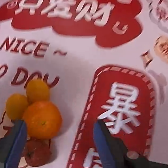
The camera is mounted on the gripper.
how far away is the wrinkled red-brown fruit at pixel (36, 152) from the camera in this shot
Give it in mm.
Approximately 161 mm.
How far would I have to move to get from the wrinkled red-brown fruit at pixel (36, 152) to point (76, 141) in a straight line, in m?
It comes to 0.052 m.
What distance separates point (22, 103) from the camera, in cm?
Roughly 18.7 cm.
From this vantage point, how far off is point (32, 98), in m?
Point (32, 98) sits about 0.194 m away.
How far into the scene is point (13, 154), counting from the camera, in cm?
It's 8.0 cm away.
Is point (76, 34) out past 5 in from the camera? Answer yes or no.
Yes.
